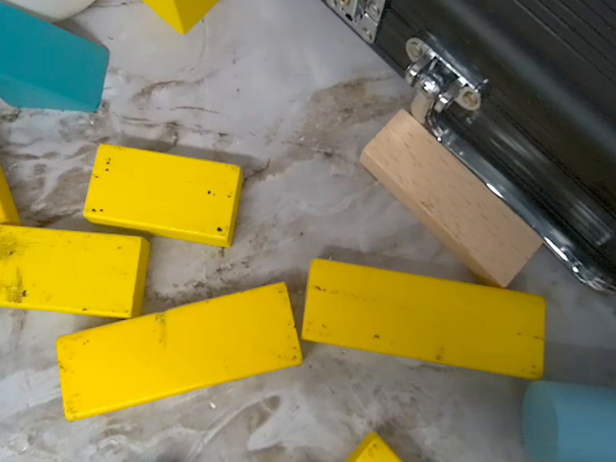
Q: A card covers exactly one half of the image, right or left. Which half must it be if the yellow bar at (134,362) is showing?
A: right
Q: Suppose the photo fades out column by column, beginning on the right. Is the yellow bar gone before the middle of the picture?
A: no
